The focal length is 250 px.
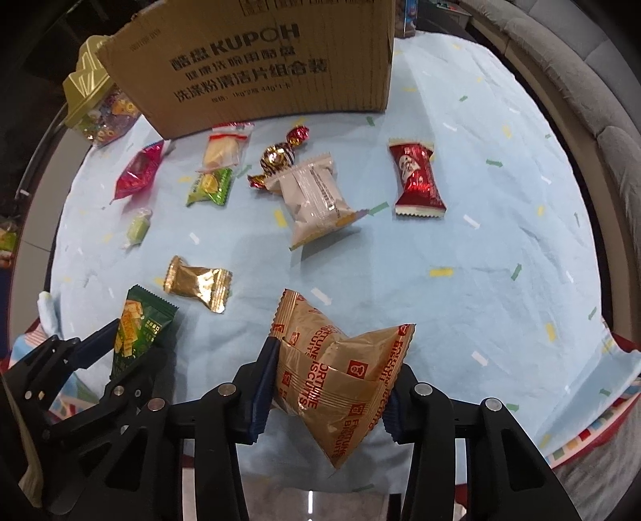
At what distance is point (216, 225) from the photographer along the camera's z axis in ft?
0.570

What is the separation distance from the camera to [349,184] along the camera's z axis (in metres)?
0.168

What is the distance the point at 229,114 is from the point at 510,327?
287 mm

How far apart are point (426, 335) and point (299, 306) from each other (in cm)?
8.0

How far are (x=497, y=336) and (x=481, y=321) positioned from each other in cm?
1.7

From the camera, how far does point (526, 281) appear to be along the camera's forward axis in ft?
0.445

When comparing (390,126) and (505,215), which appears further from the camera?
(390,126)

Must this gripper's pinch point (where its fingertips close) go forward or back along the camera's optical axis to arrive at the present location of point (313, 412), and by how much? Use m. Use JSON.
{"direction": "back", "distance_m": 0.047}

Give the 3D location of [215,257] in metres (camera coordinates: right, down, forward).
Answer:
(-0.080, -0.014, 0.168)

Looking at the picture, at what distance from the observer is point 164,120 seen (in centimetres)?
17.1

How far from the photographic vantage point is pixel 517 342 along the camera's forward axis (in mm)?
128

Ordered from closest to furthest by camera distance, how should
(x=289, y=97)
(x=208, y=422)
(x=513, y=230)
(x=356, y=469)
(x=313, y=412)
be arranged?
1. (x=208, y=422)
2. (x=313, y=412)
3. (x=356, y=469)
4. (x=513, y=230)
5. (x=289, y=97)

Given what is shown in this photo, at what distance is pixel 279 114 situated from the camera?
7.38 inches

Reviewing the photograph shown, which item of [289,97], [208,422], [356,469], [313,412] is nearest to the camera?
[208,422]

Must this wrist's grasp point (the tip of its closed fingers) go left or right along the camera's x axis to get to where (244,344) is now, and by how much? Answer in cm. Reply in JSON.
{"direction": "left", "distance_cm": 5.3}

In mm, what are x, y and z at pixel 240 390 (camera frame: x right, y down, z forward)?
(-28, 38, 74)

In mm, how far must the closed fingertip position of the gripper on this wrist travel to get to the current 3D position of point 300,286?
43

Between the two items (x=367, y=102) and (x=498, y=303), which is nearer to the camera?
(x=498, y=303)

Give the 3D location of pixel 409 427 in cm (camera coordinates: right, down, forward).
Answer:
(2.5, 4.5, 6.1)

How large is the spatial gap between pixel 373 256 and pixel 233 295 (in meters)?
0.096

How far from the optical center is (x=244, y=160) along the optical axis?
0.184 meters

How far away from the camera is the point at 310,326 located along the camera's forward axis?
10.6 cm

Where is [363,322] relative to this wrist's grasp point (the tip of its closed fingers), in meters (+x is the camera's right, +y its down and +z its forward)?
(0.023, -0.009, 0.017)

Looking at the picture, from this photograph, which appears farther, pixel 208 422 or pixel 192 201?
pixel 192 201

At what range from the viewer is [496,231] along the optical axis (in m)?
0.147

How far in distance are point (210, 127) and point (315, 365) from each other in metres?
0.239

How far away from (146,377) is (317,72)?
0.784 ft
